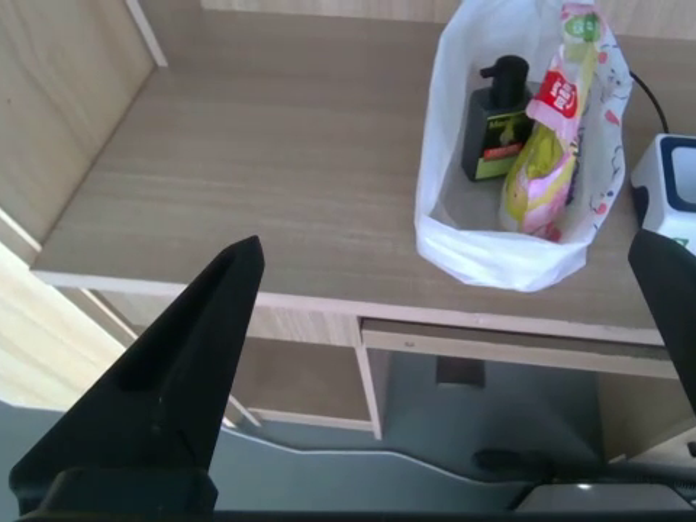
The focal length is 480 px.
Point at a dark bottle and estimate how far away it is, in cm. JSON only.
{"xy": [498, 129], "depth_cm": 45.1}
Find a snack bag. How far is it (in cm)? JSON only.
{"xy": [537, 186], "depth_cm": 37.9}
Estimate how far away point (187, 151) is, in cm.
53.6
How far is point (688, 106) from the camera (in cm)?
59.3
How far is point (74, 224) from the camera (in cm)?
48.0
